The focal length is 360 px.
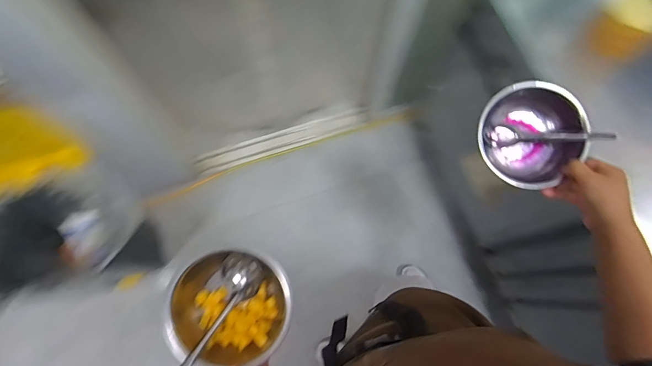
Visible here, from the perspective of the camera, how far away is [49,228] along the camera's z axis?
1.140m

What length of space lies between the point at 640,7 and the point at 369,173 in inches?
34.83

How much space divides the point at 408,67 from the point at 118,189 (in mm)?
923

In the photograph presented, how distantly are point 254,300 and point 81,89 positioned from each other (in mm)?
630

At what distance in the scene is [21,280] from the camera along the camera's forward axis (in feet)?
3.581

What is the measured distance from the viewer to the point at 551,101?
1.835 feet

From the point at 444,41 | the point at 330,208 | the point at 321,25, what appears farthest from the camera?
the point at 330,208

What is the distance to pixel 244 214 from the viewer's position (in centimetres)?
135.5

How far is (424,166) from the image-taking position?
139.1 cm

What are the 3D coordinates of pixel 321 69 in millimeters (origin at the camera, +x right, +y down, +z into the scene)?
(-14, -375, 1203)

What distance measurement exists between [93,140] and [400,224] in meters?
1.043

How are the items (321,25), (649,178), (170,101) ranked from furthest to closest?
(170,101) → (321,25) → (649,178)

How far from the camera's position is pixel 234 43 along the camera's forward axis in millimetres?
1118

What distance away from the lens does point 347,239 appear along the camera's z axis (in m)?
1.354

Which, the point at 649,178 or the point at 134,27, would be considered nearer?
the point at 649,178

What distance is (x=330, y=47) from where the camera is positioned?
3.692ft

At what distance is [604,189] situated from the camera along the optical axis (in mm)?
497

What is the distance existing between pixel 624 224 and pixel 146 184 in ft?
3.503

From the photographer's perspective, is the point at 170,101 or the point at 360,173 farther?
the point at 360,173

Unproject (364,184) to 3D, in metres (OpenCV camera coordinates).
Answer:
(0.149, 0.005, 1.417)

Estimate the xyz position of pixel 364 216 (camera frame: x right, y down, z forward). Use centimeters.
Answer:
(15.0, 12.9, 140.0)

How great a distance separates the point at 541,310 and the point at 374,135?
78.4cm
